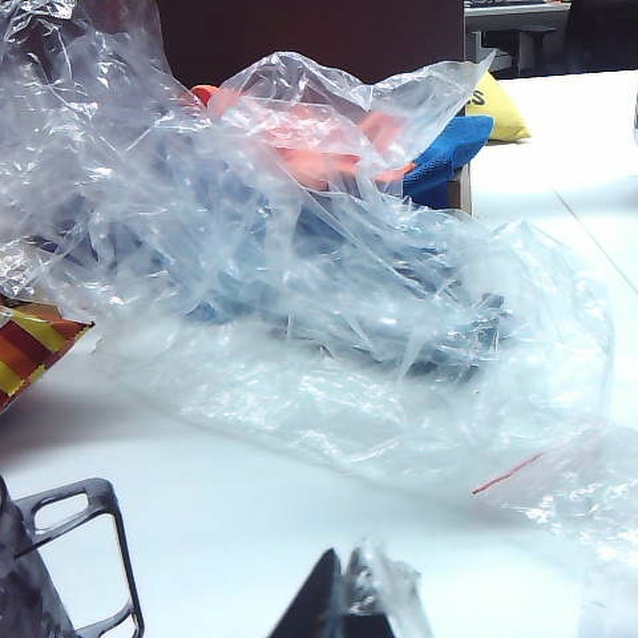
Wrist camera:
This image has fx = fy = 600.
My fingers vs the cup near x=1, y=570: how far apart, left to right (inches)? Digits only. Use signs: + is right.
-4
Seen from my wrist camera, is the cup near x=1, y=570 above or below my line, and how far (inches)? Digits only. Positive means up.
-3
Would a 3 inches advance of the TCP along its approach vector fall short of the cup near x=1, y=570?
no
